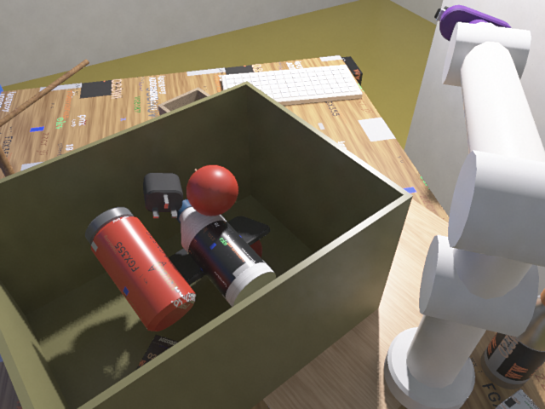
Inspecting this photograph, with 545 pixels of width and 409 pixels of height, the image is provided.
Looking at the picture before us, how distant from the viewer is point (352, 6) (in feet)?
11.243

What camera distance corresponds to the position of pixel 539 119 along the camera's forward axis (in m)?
0.894

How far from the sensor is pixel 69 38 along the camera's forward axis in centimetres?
263.9

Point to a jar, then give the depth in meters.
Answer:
(140, 268), 0.508 meters

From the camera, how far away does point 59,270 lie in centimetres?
63.1

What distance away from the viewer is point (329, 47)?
297.1 centimetres

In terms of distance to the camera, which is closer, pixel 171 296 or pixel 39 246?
pixel 171 296

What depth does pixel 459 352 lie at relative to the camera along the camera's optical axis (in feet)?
1.563

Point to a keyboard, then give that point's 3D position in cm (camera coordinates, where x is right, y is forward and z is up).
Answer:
(301, 84), at (6.6, 104.2, 26.9)

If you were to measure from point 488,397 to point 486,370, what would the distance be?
0.105ft

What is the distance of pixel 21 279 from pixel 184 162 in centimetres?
26.2

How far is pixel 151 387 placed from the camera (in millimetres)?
374

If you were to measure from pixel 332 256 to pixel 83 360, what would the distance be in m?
0.363

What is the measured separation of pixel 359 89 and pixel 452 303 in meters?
0.710

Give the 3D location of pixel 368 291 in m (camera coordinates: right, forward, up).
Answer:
(0.121, 0.584, -0.110)

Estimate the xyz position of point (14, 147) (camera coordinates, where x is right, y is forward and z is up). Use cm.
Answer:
(-50.4, 90.5, 11.1)

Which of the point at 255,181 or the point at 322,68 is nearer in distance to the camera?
the point at 255,181

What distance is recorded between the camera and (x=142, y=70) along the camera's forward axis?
2.755 m

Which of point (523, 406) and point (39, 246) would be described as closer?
point (523, 406)
